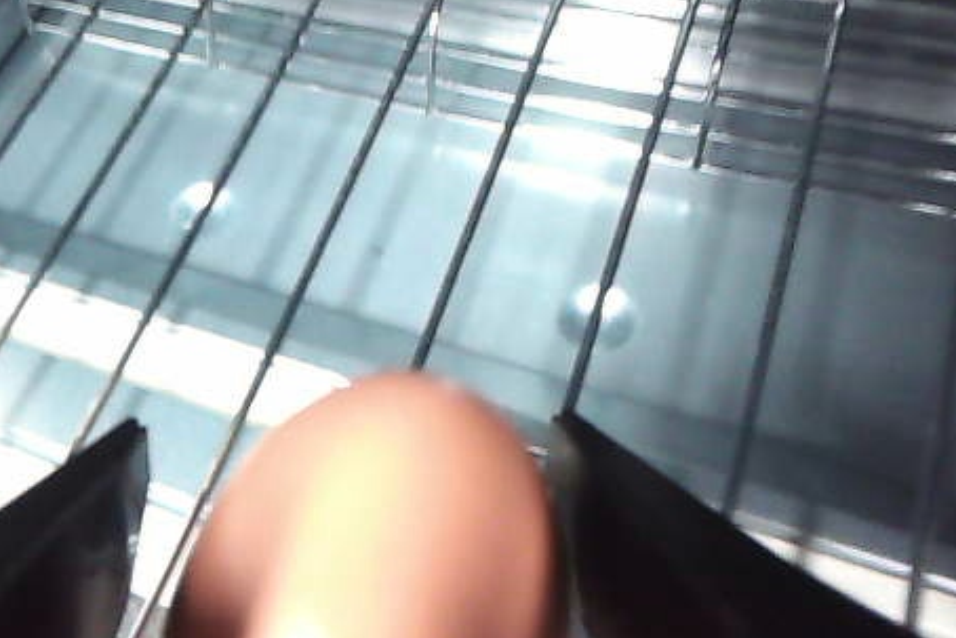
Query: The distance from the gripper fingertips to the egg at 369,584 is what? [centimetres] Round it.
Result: 3 cm.
